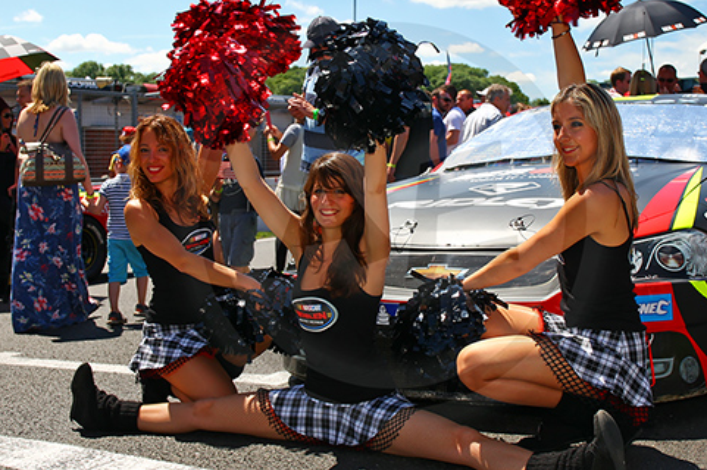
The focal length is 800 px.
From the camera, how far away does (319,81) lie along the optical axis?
8.93 ft

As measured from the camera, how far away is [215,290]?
3.74 metres

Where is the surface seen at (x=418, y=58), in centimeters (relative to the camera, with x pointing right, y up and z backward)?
(23, 62, -279)

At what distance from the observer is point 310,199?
10.3 ft

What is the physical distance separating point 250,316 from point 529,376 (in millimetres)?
1228

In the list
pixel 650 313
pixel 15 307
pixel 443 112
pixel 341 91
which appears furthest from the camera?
pixel 443 112

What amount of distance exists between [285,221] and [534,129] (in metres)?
2.56

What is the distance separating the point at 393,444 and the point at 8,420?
6.35 ft

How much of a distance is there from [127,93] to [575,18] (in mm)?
16552

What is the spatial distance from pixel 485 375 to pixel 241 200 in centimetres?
413

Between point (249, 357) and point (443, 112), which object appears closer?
point (249, 357)

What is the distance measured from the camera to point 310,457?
327 centimetres

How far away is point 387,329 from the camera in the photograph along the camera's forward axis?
328cm

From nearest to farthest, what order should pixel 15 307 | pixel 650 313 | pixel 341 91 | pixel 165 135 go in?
pixel 341 91 → pixel 650 313 → pixel 165 135 → pixel 15 307

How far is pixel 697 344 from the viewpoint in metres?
3.29

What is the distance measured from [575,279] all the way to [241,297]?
1.41 metres

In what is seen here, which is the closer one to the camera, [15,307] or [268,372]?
[268,372]

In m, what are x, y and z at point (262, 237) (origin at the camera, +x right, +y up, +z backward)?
(-1.54, -0.03, -13.74)

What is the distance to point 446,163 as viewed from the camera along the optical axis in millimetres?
5260

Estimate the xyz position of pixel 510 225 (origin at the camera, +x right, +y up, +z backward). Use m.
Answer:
(0.73, 0.04, -3.72)

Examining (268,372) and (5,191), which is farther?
(5,191)

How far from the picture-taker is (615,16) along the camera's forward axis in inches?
378

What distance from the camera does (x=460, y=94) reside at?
32.6 ft
